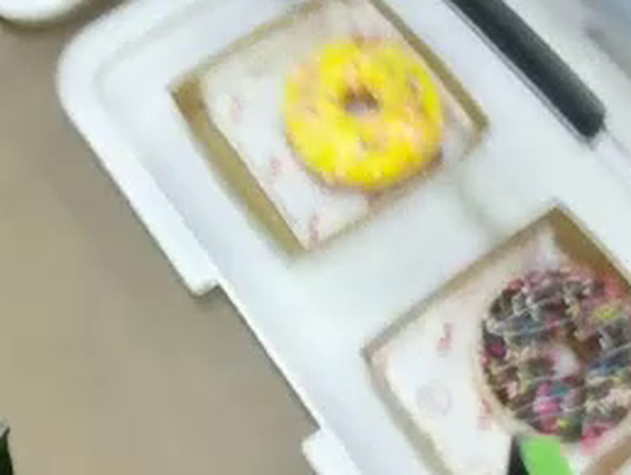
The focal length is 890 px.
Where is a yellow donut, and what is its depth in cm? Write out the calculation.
Position in the image: (363, 101)
Edge pixels: (284, 115), (441, 115)
Apparent span = 441 - 284 = 157 px
Physical span ≈ 9.0 cm
Depth = focal length · physical span / apparent span = 890 · 9.0 / 157 = 51.0 cm
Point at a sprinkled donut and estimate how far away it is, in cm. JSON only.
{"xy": [563, 334], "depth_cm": 42.3}
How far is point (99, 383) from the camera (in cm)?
48.1
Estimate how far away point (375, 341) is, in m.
0.441
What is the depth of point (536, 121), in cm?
51.4
